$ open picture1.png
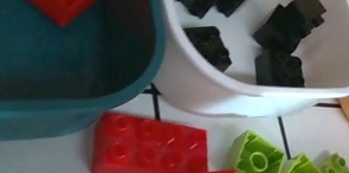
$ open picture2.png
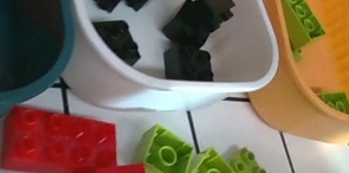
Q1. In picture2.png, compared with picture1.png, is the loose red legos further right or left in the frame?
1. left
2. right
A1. 1

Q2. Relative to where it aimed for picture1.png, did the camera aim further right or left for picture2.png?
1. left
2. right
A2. 2

